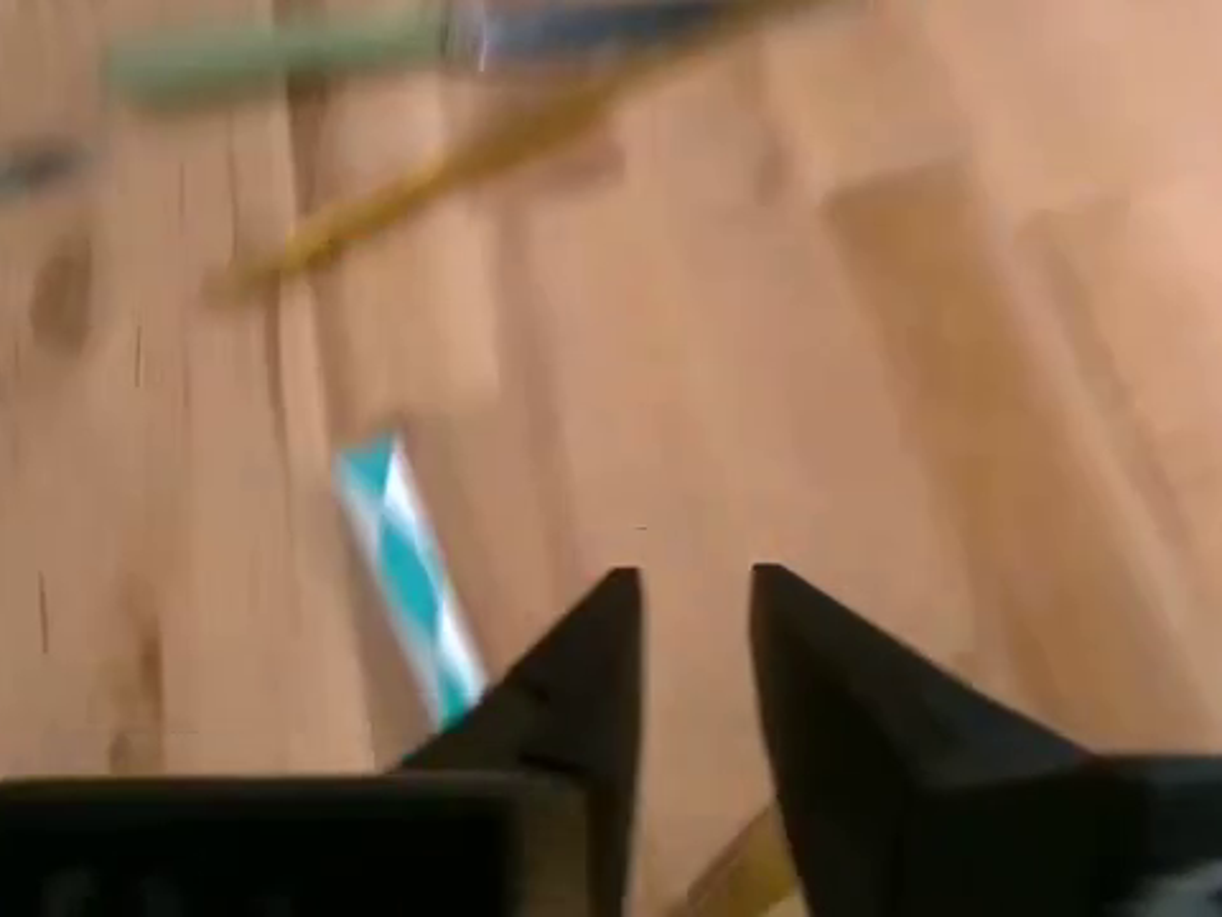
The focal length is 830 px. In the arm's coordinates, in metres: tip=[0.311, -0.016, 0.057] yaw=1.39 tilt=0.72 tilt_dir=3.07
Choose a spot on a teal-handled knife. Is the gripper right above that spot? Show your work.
Teal-handled knife: at (179, 67)
Going straight down, the gripper lands at: (700, 659)
Gap right in the image ≈ -0.142 m
Gap up in the image ≈ 0.163 m
Image right, in the arm's axes = (cos(yaw), sin(yaw)) = (cos(1.39), sin(1.39)) = (0.180, 0.984)
Image up, in the arm's axes = (-sin(yaw), cos(yaw)) = (-0.984, 0.180)
Move = gap right × image right + gap up × image up = -0.142 × (0.180, 0.984) + 0.163 × (-0.984, 0.180) = (-0.186, -0.110) m
Goal = tip + move = (0.311, -0.016) + (-0.186, -0.110) = (0.125, -0.126) m
Length of the move = √((-0.186)² + (-0.110)²) = 0.216 m
Lined up (within 0.02 m)? 0.216 ≥ 0.02, so no
